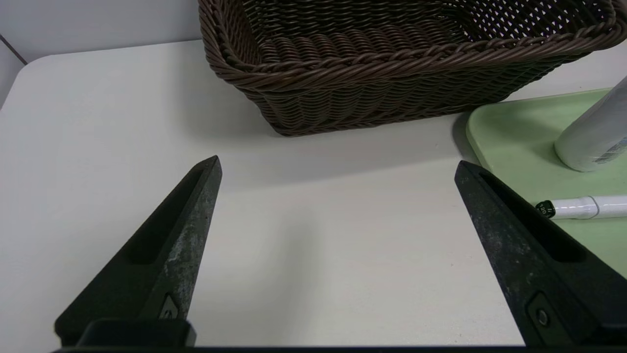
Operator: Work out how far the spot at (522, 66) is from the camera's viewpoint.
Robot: 0.222 m
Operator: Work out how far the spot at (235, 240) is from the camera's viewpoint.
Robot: 0.235 m
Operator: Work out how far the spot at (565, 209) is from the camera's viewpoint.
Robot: 0.231 m
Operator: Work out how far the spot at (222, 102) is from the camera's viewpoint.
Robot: 0.312 m
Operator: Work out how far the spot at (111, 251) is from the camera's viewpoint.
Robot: 0.230 m
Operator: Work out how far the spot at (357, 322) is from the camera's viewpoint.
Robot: 0.205 m
